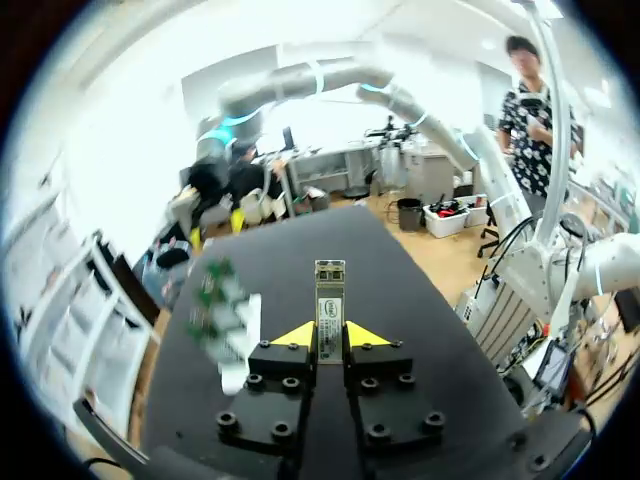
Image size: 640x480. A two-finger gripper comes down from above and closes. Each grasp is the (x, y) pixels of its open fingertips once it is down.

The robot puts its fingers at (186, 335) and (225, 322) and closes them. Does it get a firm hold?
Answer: Yes

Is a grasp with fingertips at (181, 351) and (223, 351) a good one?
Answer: No

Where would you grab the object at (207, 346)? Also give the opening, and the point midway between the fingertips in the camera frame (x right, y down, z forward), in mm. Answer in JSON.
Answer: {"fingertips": [[185, 335], [226, 331]], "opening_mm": 80, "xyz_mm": [-183, 131, 248]}

